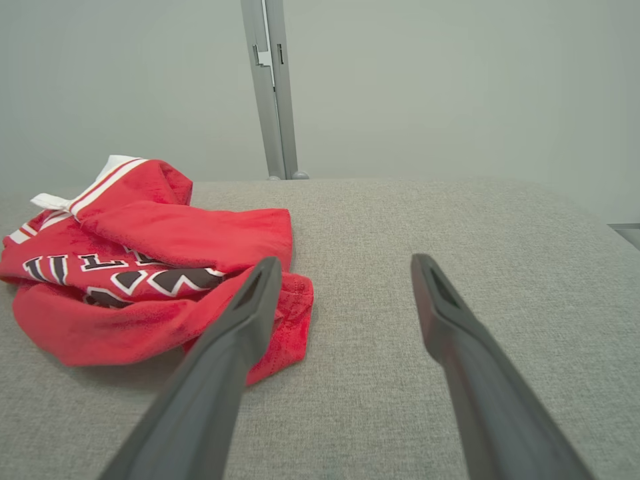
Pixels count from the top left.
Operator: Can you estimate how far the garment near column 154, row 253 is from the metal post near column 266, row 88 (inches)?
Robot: Close to 20.5 in.
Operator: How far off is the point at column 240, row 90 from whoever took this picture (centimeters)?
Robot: The camera is 64.1 cm from the point at column 240, row 90.
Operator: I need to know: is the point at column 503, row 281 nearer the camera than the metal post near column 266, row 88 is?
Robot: Yes
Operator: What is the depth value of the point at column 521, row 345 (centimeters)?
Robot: Around 20.5 cm.
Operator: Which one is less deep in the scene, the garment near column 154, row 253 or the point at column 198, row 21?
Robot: Closer: the garment near column 154, row 253
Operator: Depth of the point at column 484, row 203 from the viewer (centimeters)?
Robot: It's about 35.9 cm away.
